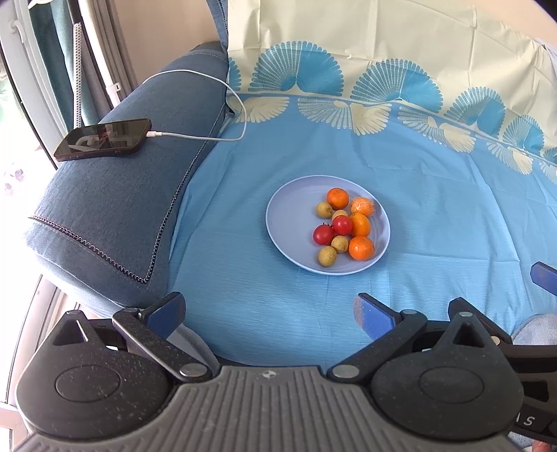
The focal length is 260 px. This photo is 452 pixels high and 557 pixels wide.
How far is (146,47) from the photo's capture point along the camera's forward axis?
2.386 feet

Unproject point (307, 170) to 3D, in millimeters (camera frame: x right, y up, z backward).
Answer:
(70, 122, -493)

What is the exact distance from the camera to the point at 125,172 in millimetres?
304

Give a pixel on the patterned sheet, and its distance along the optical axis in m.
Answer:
(435, 209), 0.431 m

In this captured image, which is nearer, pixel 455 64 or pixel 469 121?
pixel 455 64

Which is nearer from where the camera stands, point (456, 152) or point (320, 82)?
point (456, 152)

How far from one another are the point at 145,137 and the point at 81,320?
12.38 inches

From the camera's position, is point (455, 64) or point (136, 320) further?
point (455, 64)

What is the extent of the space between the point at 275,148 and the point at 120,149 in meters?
0.330

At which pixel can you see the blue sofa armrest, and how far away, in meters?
(115, 209), 0.279 meters

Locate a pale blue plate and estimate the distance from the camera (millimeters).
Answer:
[289,223], 411 millimeters

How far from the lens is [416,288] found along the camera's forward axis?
0.340 m

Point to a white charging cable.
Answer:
(209, 137)

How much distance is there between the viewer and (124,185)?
297 mm

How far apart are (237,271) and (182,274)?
8.4 centimetres

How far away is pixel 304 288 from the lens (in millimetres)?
353

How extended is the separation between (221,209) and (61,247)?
27.1 cm

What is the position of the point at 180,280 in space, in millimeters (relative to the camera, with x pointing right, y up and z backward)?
(-134, -70, -363)

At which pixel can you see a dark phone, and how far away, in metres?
(103, 139), 0.306 metres

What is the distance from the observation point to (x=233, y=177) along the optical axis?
0.486 metres

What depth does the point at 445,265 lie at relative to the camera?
1.177 ft

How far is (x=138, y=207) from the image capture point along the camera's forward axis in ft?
1.022
